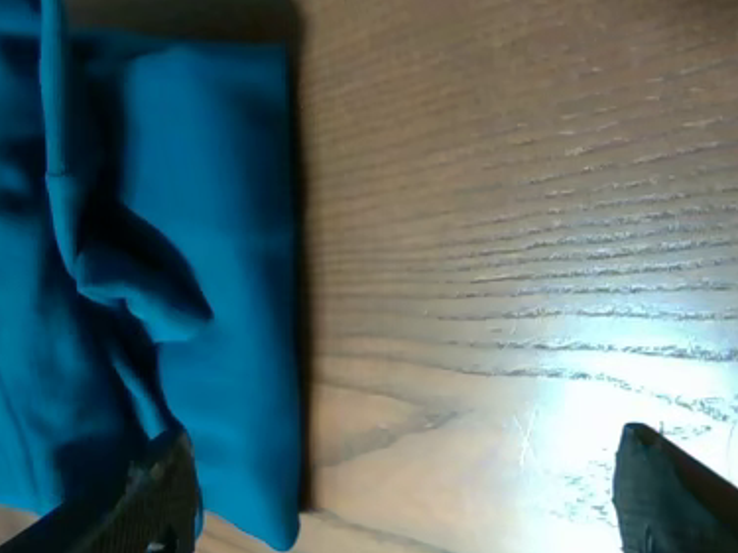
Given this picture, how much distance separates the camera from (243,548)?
0.33m

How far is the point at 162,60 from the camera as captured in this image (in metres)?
0.23

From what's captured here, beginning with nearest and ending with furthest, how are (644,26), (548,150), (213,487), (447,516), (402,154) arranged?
(644,26) → (548,150) → (402,154) → (447,516) → (213,487)

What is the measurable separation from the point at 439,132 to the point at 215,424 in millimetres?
146

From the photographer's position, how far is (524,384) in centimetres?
21.2

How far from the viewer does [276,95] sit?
0.23m

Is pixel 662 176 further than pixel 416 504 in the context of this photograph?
No

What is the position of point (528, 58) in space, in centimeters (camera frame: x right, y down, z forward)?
(4.7, -6.5, 18.3)

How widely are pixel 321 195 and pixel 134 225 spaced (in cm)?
7.3

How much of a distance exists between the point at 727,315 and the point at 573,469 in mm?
72

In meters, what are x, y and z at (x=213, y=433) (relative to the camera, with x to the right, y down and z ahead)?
(-0.062, 0.063, 0.264)

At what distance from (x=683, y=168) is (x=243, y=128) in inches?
5.63

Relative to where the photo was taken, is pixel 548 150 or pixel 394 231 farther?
pixel 394 231

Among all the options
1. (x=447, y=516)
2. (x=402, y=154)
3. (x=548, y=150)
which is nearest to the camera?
(x=548, y=150)

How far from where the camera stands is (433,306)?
0.23m

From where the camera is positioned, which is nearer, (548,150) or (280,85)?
(548,150)

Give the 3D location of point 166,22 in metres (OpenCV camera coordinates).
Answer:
(-0.086, -0.109, 0.272)

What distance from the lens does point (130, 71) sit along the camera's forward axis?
233mm

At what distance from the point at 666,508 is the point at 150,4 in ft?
0.91

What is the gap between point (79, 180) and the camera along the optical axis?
0.23 m

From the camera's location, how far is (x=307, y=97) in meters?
0.24

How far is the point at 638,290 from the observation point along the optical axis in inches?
7.14

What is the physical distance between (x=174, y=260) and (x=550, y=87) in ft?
0.49
